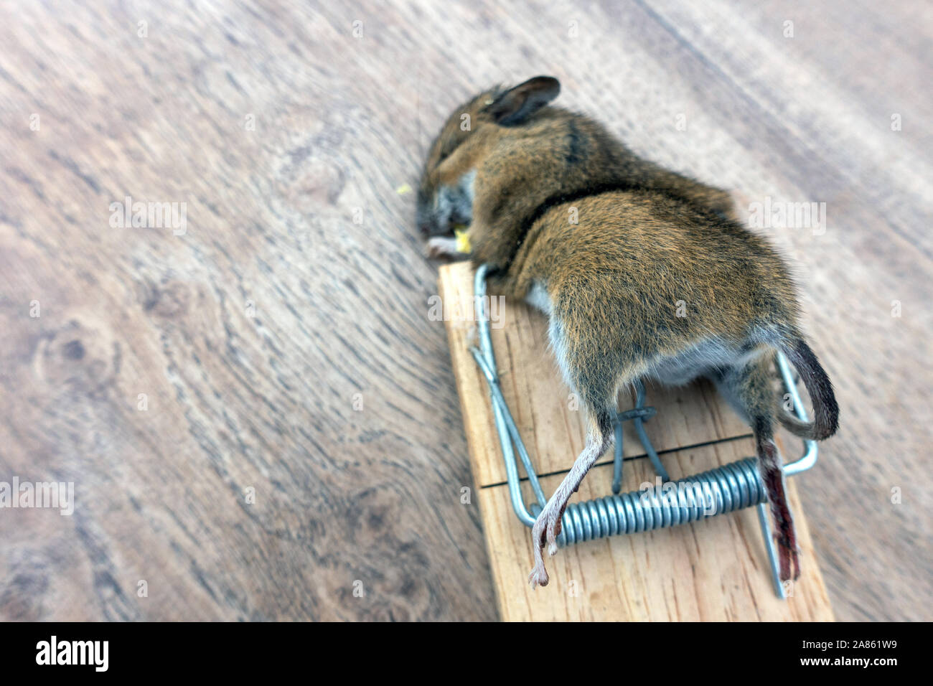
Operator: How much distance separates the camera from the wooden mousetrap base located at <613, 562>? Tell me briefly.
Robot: I'd say 5 inches.
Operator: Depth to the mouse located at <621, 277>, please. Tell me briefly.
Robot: 4 inches from the camera.
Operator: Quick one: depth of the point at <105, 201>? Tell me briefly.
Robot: Estimated at 5 inches.
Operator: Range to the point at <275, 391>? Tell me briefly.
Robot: Estimated at 5 inches.
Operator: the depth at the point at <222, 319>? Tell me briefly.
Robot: 5 inches from the camera.
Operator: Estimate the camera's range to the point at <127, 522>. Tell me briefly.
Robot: Roughly 5 inches from the viewpoint.
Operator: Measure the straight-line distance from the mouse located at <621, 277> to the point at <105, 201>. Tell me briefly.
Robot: They're about 4 inches apart.
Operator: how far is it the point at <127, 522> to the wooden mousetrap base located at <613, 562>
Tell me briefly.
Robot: Around 3 inches.
